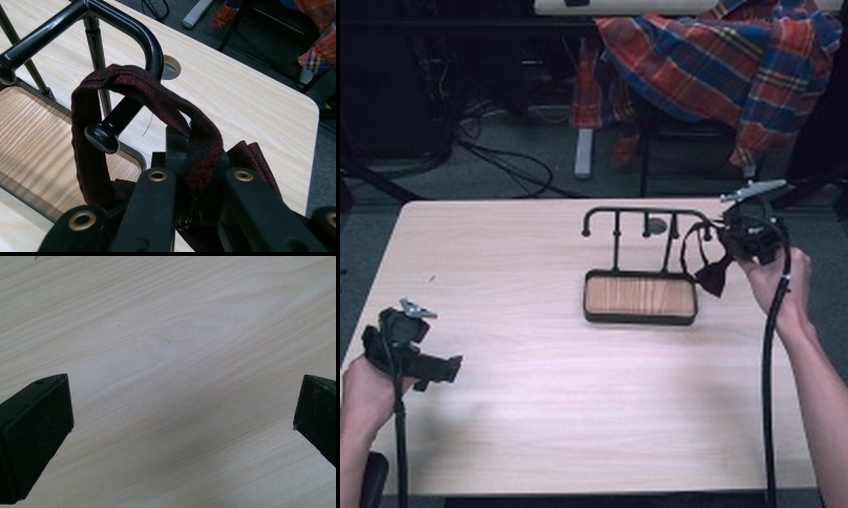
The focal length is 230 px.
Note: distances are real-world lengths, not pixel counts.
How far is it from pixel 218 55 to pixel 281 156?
0.619 ft

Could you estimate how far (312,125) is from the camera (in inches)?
13.73

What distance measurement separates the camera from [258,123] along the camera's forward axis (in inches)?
13.06

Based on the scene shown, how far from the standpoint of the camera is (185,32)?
1.227 m

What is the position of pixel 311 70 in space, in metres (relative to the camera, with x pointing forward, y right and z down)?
(0.795, 0.500, -0.197)

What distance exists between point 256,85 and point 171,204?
348mm

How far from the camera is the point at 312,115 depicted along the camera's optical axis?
358 millimetres

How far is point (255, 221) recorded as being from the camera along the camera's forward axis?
5.4 cm

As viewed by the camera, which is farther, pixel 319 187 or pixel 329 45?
pixel 319 187

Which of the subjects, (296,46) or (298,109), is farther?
(296,46)

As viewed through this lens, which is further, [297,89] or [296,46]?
[296,46]

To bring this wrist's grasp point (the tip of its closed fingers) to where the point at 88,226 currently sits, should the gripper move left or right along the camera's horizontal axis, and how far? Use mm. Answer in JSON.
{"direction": "left", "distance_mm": 28}

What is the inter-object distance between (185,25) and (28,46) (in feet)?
4.144

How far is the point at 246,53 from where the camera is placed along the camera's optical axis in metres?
1.224

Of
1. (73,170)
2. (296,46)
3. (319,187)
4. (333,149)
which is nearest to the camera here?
(73,170)

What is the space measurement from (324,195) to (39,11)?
1.175 meters

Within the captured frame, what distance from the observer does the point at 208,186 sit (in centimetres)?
8.0

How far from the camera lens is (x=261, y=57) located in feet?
4.070

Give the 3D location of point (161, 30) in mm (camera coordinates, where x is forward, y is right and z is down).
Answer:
(385, -12, -163)

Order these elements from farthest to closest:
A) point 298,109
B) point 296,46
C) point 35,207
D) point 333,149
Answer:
point 296,46, point 333,149, point 298,109, point 35,207

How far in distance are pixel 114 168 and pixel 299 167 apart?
0.806 ft

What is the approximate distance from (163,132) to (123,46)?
156 millimetres

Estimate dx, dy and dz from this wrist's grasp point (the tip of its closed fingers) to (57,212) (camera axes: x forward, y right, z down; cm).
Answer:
(11.4, -11.9, 8.0)

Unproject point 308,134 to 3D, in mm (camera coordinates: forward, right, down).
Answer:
(340, 209, 12)

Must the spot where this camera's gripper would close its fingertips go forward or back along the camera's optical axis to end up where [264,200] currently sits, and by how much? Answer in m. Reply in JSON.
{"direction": "back", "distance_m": 0.051}

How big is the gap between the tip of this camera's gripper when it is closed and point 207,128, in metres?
0.025

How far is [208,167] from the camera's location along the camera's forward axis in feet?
0.268
